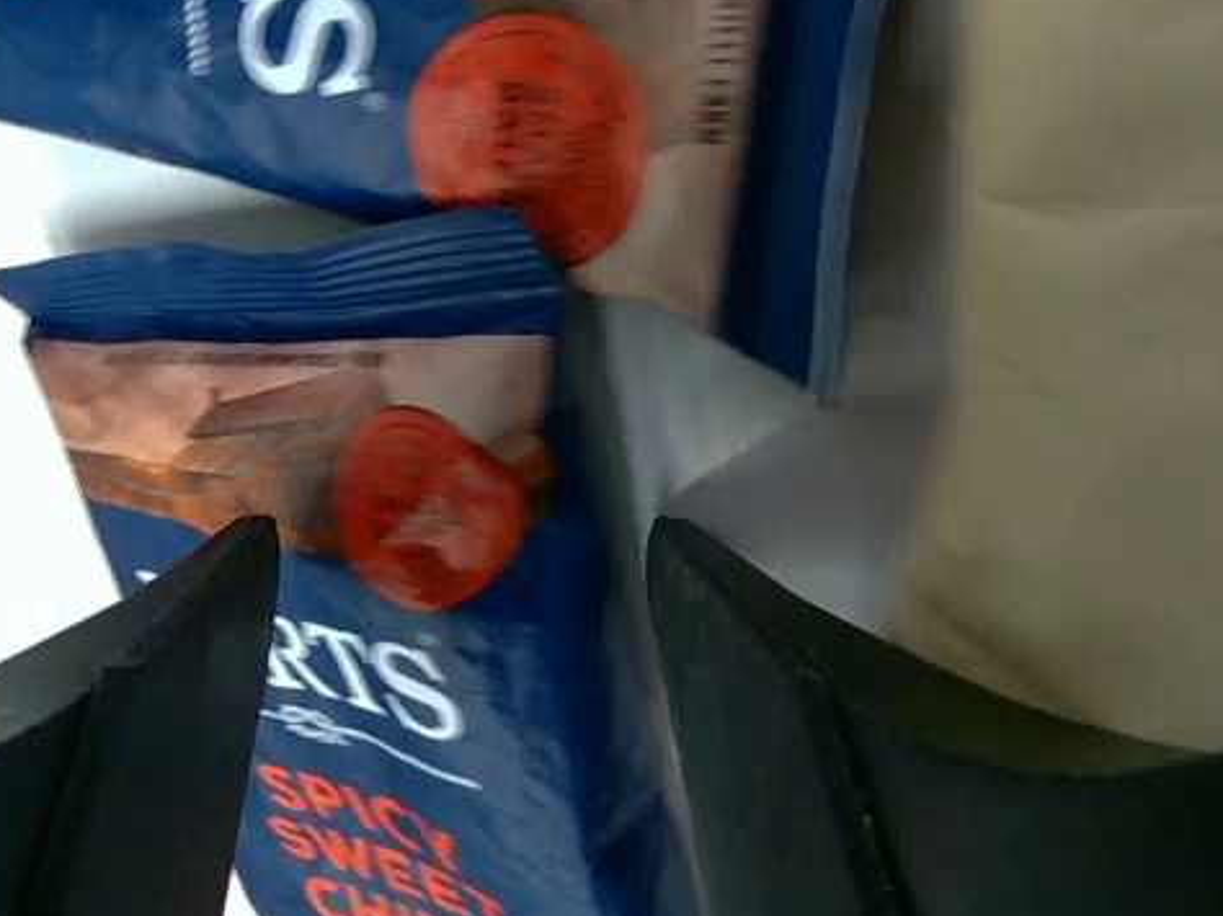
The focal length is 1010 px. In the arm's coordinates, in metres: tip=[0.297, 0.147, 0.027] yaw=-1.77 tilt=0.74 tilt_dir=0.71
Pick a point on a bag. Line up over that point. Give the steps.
Bag: pixel (457, 839)
Where the gripper would land: (460, 537)
Error right in the image ≈ 0.001 m
Error up in the image ≈ -0.058 m
Image right, in the arm's axes = (cos(yaw), sin(yaw)) = (cos(-1.77), sin(-1.77)) = (-0.198, -0.980)
Image up, in the arm's axes = (-sin(yaw), cos(yaw)) = (0.980, -0.198)
Move = error right × image right + error up × image up = 0.001 × (-0.198, -0.980) + (-0.058) × (0.980, -0.198) = (-0.057, 0.011) m
New position = tip + move = (0.297, 0.147) + (-0.057, 0.011) = (0.240, 0.158) m
Distance to move = √((-0.057)² + 0.011²) = 0.058 m
Lined up to begin with (within 0.02 m)? 0.058 ≥ 0.02, so no
